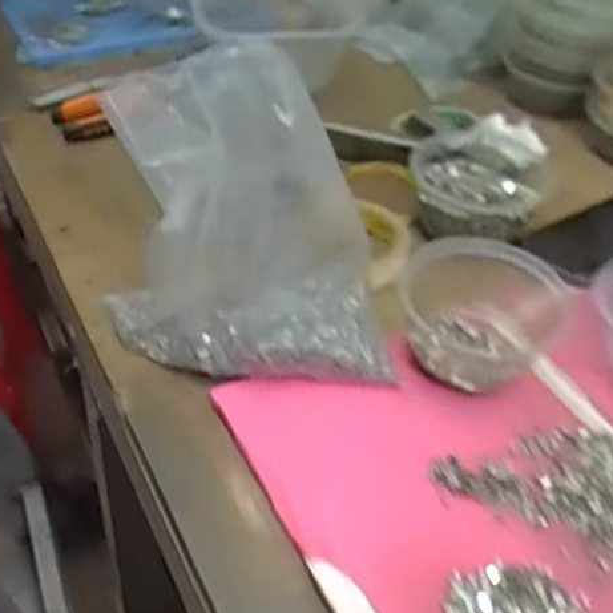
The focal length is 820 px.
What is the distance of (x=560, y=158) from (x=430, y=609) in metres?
0.477

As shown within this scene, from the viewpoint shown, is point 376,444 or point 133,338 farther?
point 133,338

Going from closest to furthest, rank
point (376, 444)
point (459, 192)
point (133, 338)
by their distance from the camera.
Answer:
point (376, 444) < point (133, 338) < point (459, 192)

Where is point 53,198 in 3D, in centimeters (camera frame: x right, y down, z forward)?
(-24.5, -10.5, 78.4)

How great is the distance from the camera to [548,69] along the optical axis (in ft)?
2.859

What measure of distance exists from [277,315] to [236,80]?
15.4cm

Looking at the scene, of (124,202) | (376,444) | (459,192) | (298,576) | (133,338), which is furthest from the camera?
(124,202)

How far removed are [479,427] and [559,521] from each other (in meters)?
0.077

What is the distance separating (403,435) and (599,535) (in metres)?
0.128

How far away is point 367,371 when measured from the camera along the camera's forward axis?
1.819ft

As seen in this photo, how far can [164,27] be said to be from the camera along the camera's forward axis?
90.2 centimetres

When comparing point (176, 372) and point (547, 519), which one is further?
point (176, 372)

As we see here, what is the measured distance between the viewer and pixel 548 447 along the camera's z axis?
1.745 feet

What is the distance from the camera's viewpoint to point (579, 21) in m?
0.834

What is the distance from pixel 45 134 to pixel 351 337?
15.65 inches

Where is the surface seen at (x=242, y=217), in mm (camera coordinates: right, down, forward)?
(-43, -60, 552)

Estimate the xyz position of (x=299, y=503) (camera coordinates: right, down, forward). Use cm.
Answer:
(-0.4, 12.0, 49.6)

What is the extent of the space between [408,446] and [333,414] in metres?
0.052

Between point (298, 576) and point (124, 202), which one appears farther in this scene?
point (124, 202)

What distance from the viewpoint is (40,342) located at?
1311 mm

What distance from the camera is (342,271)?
599mm

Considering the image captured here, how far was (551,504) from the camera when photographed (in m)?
0.504

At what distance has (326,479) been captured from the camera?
504 millimetres
